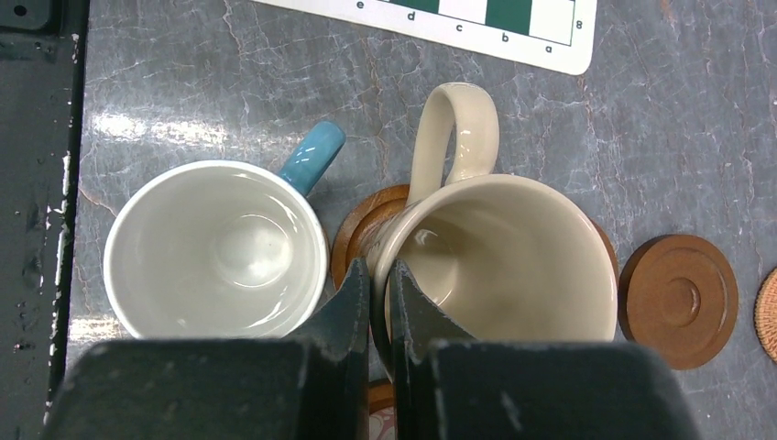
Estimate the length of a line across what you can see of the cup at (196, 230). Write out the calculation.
Real size: about 7.7 cm
Edge pixels: (110, 232), (322, 229)
Size in pixels = sqrt((322 - 110)^2 + (232 - 229)^2) = 212 px
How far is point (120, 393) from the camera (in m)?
0.031
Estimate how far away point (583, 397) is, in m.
0.031
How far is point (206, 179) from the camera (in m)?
0.163
